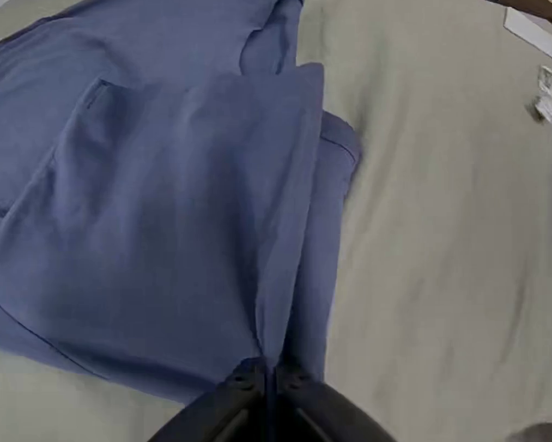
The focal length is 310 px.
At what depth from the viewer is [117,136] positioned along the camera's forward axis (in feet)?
0.64

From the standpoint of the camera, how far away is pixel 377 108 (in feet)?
0.63

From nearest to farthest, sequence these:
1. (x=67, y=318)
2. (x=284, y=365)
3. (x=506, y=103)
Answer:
1. (x=284, y=365)
2. (x=67, y=318)
3. (x=506, y=103)

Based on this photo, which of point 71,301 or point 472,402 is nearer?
point 472,402

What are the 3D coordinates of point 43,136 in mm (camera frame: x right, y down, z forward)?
(-196, -74, 208)

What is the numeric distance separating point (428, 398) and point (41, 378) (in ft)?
0.69

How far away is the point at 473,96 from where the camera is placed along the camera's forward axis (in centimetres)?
19.9

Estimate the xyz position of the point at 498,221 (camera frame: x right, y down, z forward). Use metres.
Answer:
(0.130, -0.001, 0.151)

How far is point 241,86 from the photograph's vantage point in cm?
20.0

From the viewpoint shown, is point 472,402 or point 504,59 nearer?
point 472,402

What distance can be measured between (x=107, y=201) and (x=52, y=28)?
12.28 inches

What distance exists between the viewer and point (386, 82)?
0.20 metres

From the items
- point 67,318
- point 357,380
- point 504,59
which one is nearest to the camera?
point 357,380

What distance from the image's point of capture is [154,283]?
0.497 ft

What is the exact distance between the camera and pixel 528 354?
11.8cm

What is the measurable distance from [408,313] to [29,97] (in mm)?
365

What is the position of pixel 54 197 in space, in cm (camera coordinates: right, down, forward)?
(-15.1, -1.8, 17.6)

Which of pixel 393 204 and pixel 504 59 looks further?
pixel 504 59

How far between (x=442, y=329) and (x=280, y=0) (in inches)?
12.27

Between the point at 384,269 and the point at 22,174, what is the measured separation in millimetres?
270

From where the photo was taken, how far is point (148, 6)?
27.4cm

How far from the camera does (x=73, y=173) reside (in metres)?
0.18

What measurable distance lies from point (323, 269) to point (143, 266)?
0.309 ft
